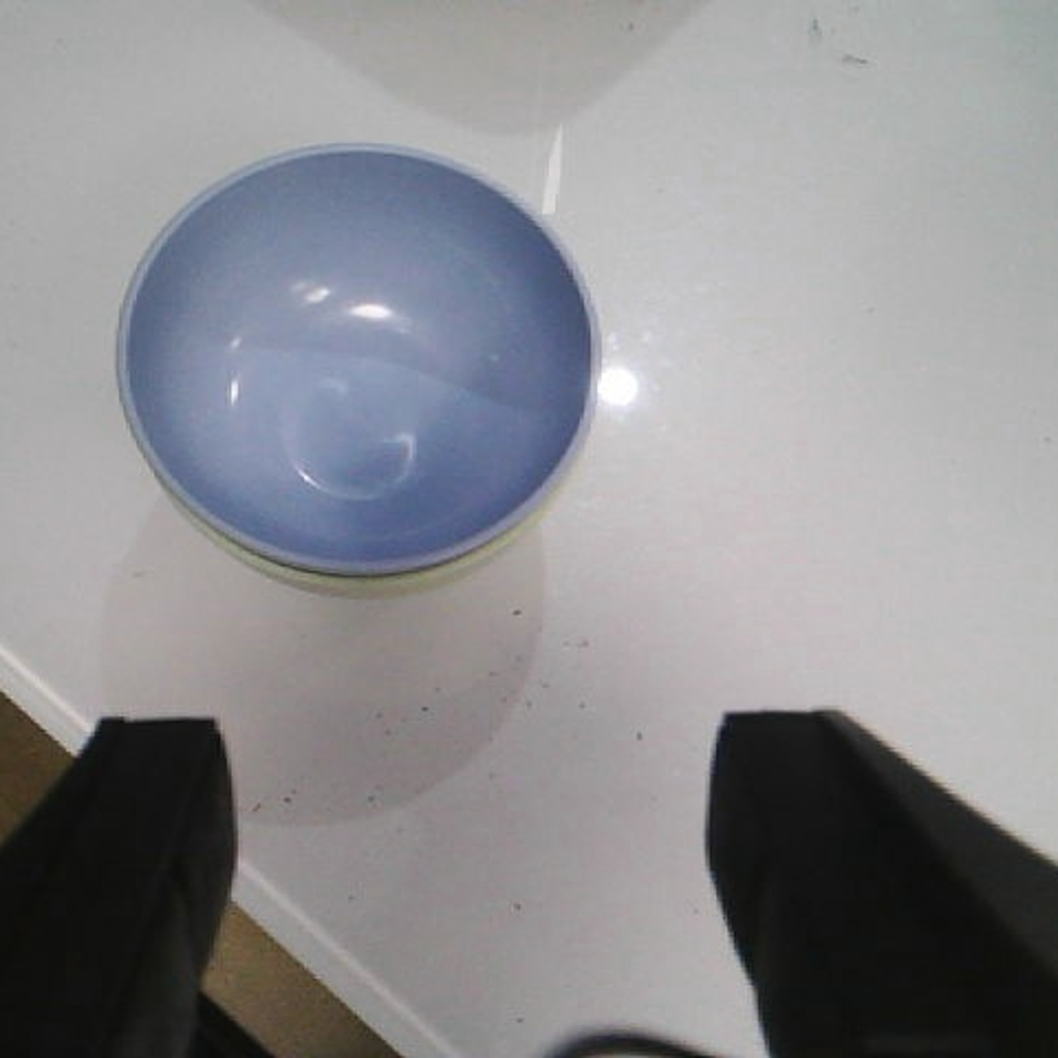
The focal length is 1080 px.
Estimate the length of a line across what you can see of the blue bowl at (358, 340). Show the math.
True span ≈ 13.4 cm
Edge pixels: (120, 361), (596, 361)
Span in pixels = 596 - 120 = 476 px
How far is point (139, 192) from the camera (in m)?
0.421
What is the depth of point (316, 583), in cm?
29.9
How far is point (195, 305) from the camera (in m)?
0.329
